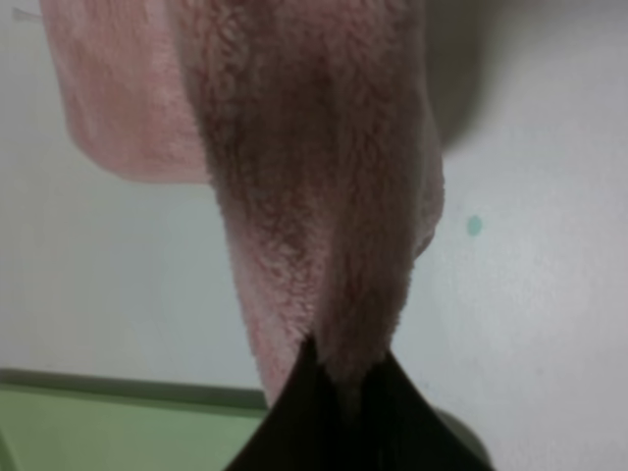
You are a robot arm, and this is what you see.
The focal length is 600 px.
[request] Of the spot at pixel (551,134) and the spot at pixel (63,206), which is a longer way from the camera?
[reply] spot at pixel (63,206)
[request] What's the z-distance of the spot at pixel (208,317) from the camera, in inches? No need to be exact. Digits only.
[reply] 13
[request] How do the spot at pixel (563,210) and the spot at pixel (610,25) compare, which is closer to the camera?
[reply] spot at pixel (610,25)
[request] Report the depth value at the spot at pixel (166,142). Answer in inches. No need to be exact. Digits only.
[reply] 11
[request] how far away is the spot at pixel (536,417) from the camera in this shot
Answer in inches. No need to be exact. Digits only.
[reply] 11
